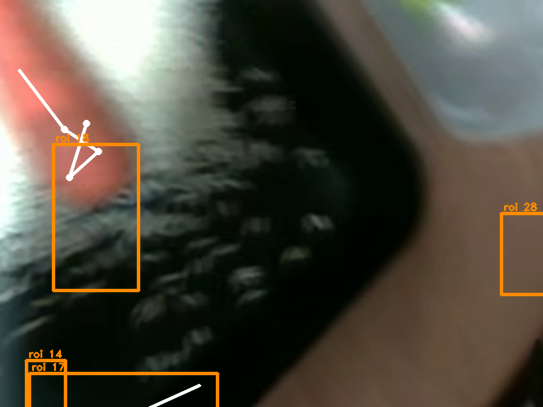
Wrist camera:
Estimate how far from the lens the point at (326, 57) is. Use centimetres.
I'd estimate 21.4 cm.

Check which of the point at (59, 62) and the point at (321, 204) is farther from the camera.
Farther: the point at (321, 204)

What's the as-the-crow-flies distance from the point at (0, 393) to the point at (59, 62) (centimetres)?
About 10.3 cm.

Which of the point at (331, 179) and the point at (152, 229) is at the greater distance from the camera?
That would be the point at (331, 179).

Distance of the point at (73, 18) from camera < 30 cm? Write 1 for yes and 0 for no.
1

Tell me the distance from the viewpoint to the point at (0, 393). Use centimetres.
Around 17.9 cm.

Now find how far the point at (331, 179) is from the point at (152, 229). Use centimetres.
Approximately 7.6 cm.

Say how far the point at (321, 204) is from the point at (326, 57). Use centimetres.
Around 5.8 cm.

